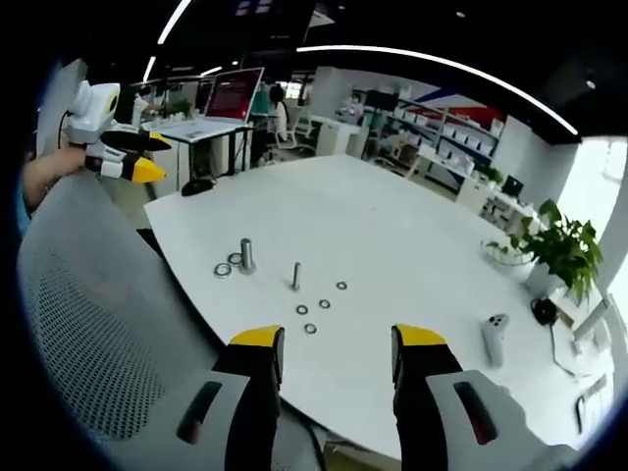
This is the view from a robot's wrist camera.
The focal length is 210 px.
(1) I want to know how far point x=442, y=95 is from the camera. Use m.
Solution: 3.627
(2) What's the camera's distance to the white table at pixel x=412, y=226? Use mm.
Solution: 649
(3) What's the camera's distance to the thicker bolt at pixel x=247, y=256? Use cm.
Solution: 34.8
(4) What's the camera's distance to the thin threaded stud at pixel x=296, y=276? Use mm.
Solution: 339
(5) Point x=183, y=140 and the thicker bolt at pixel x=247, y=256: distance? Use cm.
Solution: 54.8
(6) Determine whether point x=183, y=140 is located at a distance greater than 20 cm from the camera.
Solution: yes
